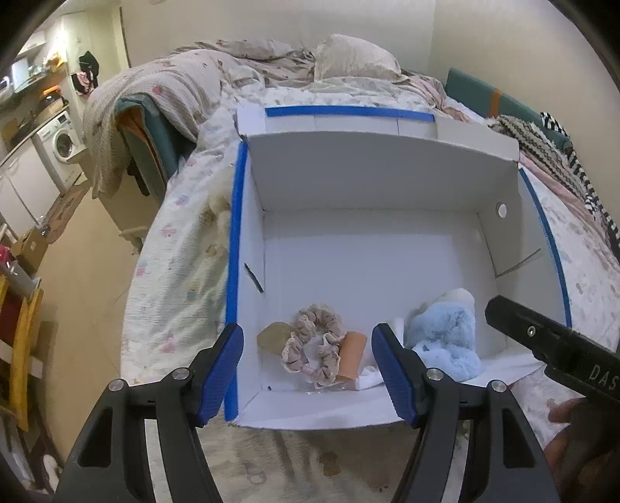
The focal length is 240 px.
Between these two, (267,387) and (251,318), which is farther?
(267,387)

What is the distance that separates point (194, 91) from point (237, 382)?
0.633 metres

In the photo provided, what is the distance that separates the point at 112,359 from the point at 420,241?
1037mm

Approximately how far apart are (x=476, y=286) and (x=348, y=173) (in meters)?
0.223

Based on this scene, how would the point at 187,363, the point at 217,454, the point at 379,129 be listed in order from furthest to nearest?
the point at 379,129, the point at 187,363, the point at 217,454

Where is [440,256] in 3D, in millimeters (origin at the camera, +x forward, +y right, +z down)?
(277, 173, -9)

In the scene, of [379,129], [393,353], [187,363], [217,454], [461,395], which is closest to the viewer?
[461,395]

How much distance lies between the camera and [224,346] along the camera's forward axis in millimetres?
93

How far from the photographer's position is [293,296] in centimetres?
26.0

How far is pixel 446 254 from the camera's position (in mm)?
278

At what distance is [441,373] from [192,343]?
0.253m

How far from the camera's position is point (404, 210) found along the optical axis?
30.2 centimetres

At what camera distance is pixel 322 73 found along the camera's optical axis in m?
0.821

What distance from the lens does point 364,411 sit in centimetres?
13.5

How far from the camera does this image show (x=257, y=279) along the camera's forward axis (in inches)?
8.69

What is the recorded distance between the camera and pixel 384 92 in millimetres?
772

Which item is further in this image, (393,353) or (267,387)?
(267,387)

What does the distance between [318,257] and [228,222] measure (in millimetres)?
115

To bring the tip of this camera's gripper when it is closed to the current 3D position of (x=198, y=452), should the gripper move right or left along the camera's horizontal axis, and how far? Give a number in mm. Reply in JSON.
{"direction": "left", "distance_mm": 29}

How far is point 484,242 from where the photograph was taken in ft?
0.931

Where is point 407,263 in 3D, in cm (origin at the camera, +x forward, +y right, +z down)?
(27.3, 12.1, 0.0)

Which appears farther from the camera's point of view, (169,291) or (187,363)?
(169,291)

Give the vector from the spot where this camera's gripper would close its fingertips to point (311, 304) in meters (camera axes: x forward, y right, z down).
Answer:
(0.126, 0.004, 0.010)

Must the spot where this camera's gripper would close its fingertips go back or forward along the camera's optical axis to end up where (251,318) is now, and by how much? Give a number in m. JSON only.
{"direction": "forward", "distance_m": 0.057}

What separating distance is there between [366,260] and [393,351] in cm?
19.3

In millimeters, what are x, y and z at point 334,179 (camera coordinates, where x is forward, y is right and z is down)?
(248, 29, -92)

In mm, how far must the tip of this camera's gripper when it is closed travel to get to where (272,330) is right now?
92
